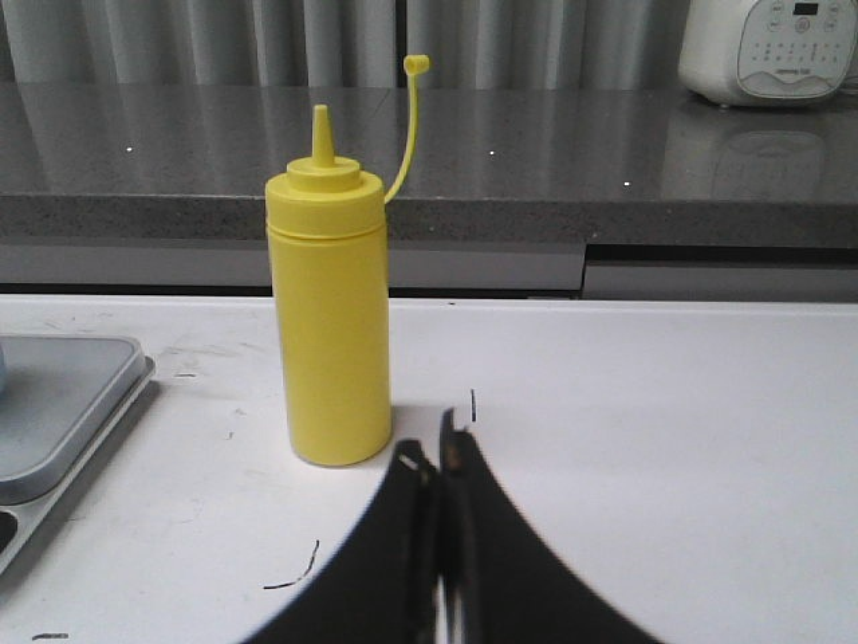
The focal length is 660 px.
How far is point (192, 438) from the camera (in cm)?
41.6
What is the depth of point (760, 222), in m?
0.554
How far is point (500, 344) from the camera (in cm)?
52.7
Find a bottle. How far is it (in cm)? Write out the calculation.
Position in the image: (330, 322)
Edges: (268, 250), (387, 262)
Span in pixels = sqrt((387 - 268)**2 + (262 - 250)**2) = 120 px
Physical span ~ 6.2 cm
Distance from the camera = focal length * physical span / span in pixels = 660 * 6.2 / 120 = 34.1 cm
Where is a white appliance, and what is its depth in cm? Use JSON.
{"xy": [771, 47], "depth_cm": 83.1}
